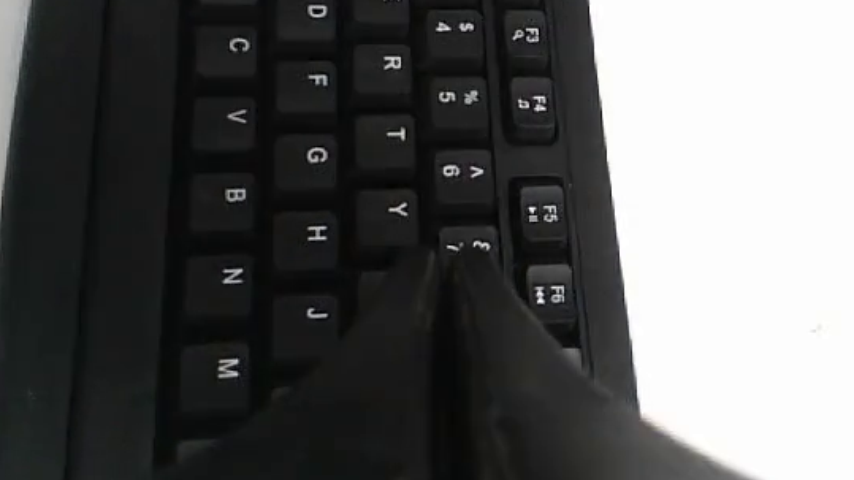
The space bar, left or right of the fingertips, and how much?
left: 6.9 centimetres
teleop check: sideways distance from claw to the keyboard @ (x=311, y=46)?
left: 3.2 centimetres
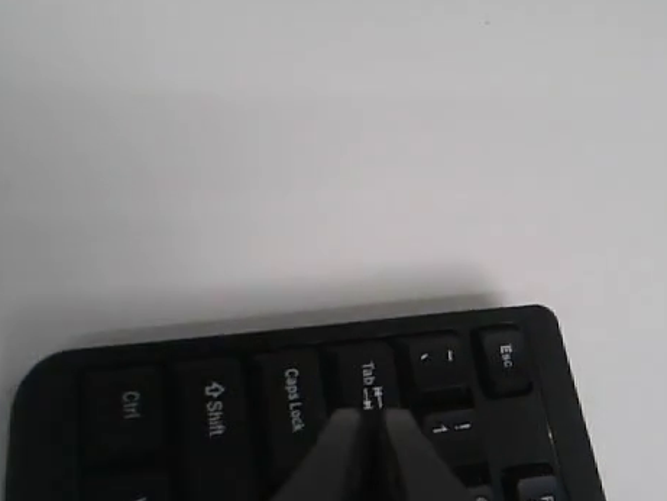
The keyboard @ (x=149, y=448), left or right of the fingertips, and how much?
left: 4.9 centimetres
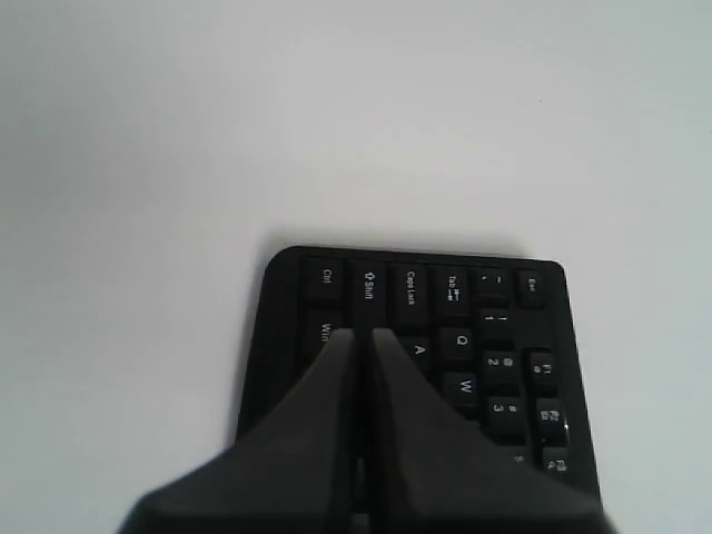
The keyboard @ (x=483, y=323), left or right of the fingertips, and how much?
right: 5.6 centimetres
